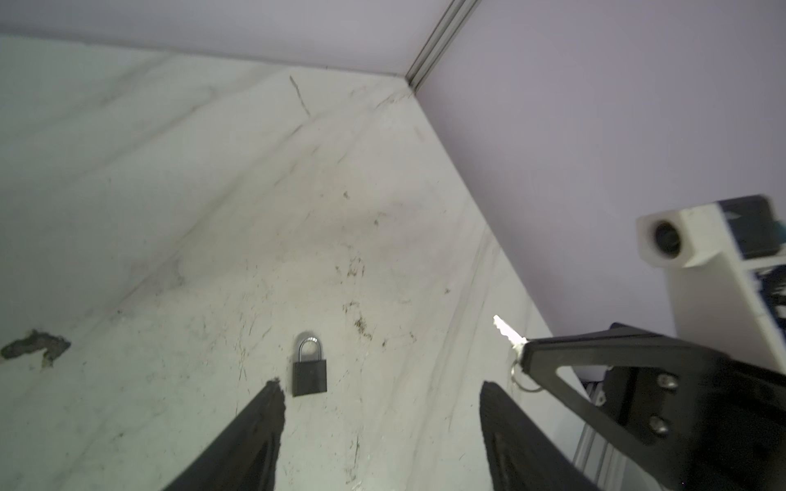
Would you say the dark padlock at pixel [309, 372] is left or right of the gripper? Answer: I'm going with left.
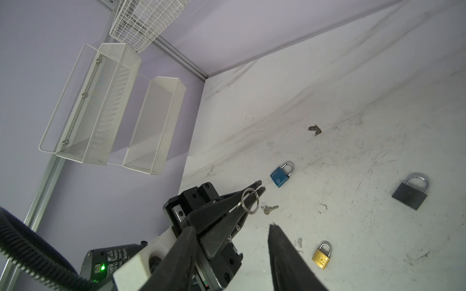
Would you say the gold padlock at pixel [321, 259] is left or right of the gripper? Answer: I'm going with right.
